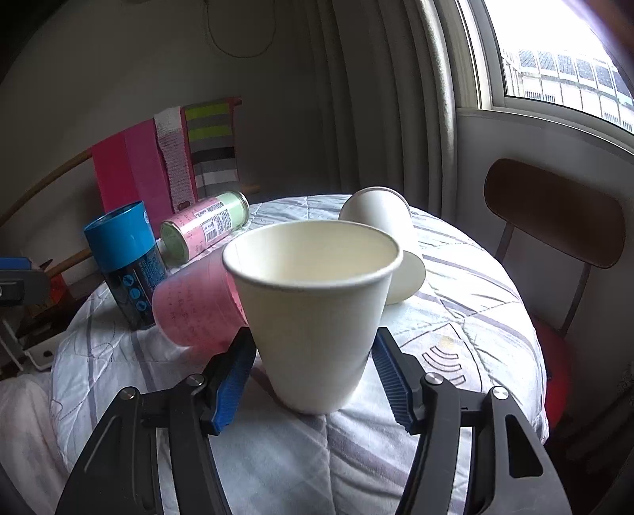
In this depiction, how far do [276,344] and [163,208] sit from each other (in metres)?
1.093

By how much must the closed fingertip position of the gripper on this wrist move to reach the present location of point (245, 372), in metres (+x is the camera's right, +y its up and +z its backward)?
(-0.030, -0.007, 0.033)

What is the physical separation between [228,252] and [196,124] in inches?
43.14

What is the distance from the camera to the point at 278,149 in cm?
128.9

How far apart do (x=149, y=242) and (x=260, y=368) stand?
0.144m

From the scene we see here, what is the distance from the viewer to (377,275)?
0.071 meters

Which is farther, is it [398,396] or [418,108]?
[418,108]

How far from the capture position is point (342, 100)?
90.6 cm

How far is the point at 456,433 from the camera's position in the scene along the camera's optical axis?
48 mm

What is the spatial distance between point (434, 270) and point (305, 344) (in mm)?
172

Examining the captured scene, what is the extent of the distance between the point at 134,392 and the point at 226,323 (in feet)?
0.268

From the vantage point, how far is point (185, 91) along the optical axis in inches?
36.51

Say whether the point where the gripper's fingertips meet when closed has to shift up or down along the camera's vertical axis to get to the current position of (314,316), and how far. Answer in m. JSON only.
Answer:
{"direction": "up", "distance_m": 0.023}

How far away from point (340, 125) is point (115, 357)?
1154 mm

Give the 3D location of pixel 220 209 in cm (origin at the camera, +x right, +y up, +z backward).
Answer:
(-12.9, 8.7, -31.8)

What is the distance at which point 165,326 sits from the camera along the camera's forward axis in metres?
0.140

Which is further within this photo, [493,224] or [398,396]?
[493,224]

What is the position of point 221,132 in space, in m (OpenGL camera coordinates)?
(-0.405, 0.618, -0.906)

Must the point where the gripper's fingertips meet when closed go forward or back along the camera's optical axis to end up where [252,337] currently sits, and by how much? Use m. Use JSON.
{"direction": "back", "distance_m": 0.022}

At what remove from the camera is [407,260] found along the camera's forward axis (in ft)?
0.507

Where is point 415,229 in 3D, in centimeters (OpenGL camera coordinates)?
(13.0, 5.3, -28.5)

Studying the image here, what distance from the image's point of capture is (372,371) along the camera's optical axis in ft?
0.425

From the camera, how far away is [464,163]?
0.617 metres

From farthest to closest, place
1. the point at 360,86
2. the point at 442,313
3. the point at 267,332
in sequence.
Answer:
1. the point at 360,86
2. the point at 442,313
3. the point at 267,332

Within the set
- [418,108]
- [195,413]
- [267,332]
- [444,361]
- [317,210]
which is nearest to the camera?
[195,413]

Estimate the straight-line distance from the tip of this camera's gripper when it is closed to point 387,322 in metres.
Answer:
0.061

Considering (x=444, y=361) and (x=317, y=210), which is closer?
(x=444, y=361)
